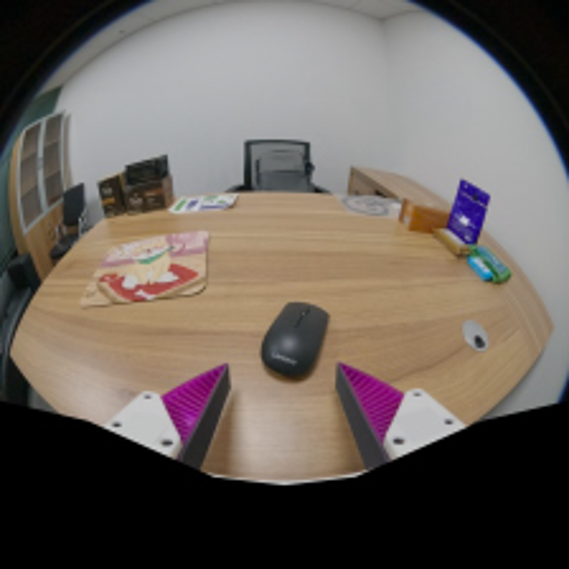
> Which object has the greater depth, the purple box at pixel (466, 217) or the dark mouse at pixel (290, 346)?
The purple box.
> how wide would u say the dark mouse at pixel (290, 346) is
2.1 in.
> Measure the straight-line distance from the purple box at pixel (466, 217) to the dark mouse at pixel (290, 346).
26.0 in.
